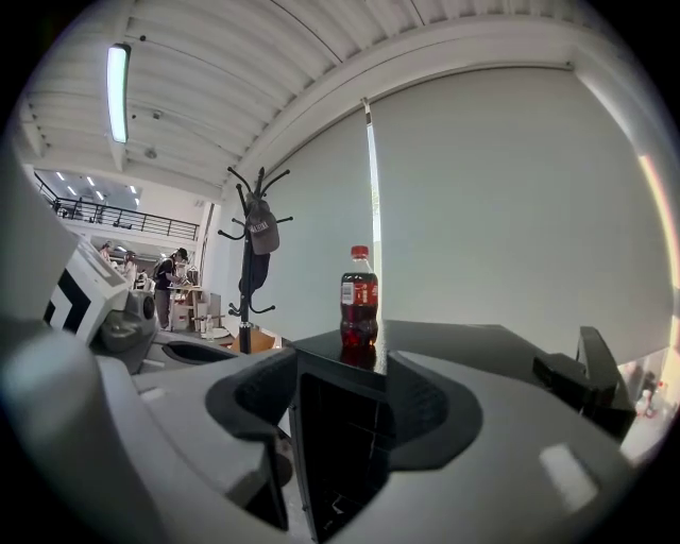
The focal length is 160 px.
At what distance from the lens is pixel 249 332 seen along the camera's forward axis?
0.62 m

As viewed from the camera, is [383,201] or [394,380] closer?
[394,380]

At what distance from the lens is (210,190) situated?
2276 millimetres

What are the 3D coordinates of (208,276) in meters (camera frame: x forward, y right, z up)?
(2.530, -2.503, -0.134)

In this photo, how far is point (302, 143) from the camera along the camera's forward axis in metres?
1.37

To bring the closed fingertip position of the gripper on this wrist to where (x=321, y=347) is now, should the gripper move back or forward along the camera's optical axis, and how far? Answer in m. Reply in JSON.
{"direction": "forward", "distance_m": 0.122}

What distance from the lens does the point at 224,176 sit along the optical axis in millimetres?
2163

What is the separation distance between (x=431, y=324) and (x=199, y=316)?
10.815ft

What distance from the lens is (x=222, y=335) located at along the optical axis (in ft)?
4.04

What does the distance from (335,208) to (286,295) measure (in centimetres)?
73.6

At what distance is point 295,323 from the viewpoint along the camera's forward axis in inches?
43.10

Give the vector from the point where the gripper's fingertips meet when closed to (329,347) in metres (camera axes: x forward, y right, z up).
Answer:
(0.125, -0.011, -0.067)

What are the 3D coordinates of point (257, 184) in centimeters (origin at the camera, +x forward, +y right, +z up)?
(70.5, -42.4, 43.3)

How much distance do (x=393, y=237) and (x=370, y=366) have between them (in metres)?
0.67

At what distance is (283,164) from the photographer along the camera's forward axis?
156.5 centimetres

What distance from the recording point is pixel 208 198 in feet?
7.49

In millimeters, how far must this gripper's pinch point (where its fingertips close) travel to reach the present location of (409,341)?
219

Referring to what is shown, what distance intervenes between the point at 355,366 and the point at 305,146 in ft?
5.98

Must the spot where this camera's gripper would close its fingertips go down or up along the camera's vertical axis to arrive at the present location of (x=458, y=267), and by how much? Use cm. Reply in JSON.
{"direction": "up", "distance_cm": 6.3}

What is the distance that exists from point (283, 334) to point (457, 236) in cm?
128.9

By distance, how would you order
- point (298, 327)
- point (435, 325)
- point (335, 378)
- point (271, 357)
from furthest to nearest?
point (298, 327) → point (435, 325) → point (335, 378) → point (271, 357)

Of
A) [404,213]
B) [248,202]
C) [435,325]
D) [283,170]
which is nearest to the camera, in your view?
[435,325]

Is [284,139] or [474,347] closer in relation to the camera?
[474,347]

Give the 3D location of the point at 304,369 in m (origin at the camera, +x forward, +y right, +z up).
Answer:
(0.211, -0.054, -0.146)

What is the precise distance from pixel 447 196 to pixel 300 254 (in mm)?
969

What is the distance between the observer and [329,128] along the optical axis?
115.8 cm

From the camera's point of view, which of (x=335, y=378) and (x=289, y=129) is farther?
(x=289, y=129)
